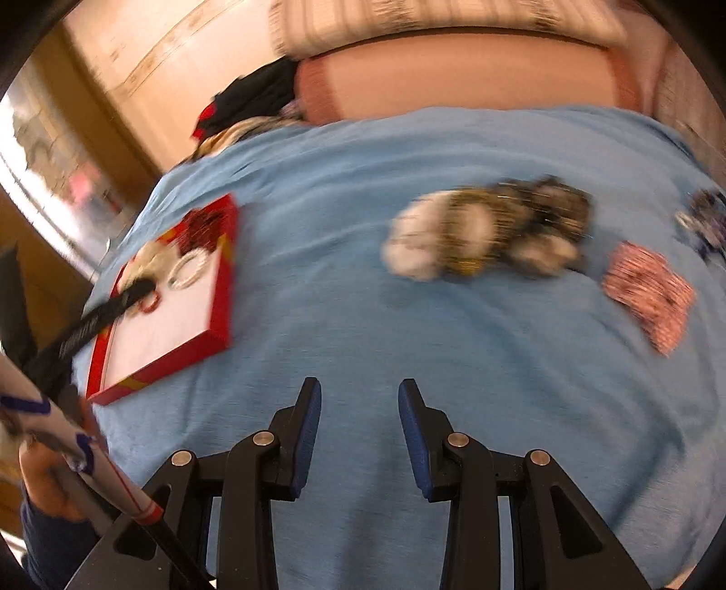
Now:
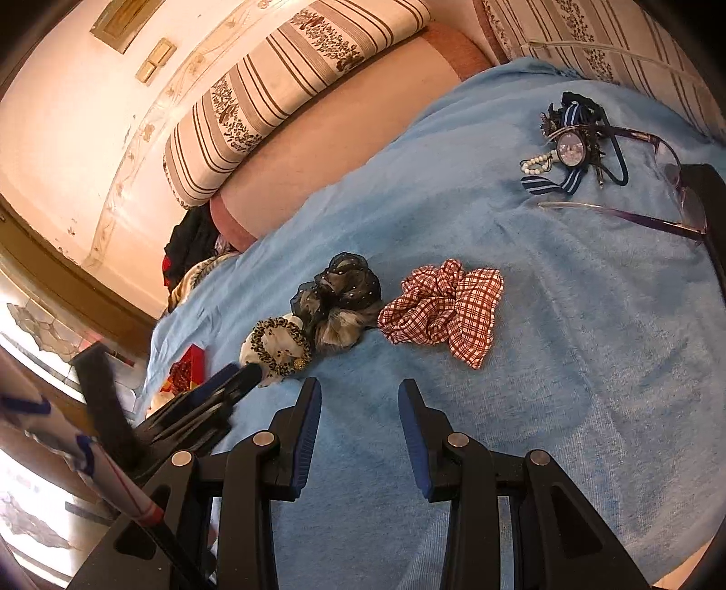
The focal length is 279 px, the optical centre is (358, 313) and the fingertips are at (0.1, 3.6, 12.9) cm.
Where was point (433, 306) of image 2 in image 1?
[661, 287]
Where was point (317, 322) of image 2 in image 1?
[522, 230]
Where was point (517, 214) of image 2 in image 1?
[685, 249]
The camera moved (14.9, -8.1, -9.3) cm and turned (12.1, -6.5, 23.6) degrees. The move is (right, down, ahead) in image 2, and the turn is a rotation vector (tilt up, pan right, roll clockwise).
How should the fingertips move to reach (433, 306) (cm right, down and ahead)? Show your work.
In image 1: (661, 287)
Lens distortion: too large to triangulate
Depth: about 18.9 cm
Right of the camera = (x - centre x) * depth / focal length = (433 - 358) * 18.9 / 279 = 5.1 cm
Down from the camera = (y - centre y) * depth / focal length = (306 - 313) * 18.9 / 279 = -0.5 cm
Offset = (right, down, depth) - fingertips = (5.1, -0.5, 18.9) - (0.1, 3.6, 12.9) = (5.0, -4.1, 6.0) cm
Would the fingertips close on that exact spot? no
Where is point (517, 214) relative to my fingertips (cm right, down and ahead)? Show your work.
In image 1: (685, 249)
Lens distortion: too large to triangulate
Depth: about 19.8 cm
Right of the camera: about 13.5 cm
Down from the camera: about -8.3 cm
Offset = (right, down, depth) - fingertips = (13.5, -8.3, 19.8) - (0.1, 3.6, 12.9) = (13.4, -11.9, 6.9) cm
Would the fingertips close on that exact spot? no
